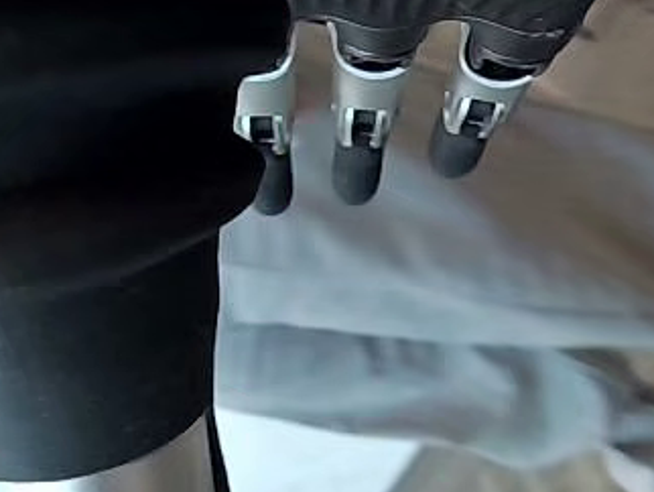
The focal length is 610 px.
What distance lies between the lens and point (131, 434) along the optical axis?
0.233ft

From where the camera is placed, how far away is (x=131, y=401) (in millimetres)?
69

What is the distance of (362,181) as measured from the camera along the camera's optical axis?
0.570ft

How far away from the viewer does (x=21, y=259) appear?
5.3 centimetres

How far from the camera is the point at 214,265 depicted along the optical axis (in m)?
0.07

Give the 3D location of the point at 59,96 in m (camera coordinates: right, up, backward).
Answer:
(-0.021, 0.012, -0.050)

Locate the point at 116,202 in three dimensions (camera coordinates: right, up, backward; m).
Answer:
(-0.019, 0.004, -0.056)

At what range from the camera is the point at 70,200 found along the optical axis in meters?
0.05

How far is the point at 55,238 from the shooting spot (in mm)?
53

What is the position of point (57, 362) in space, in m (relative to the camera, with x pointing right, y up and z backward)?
(-0.028, -0.012, -0.062)

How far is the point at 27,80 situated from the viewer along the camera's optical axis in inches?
1.91

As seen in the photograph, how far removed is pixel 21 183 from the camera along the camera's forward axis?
0.05 metres
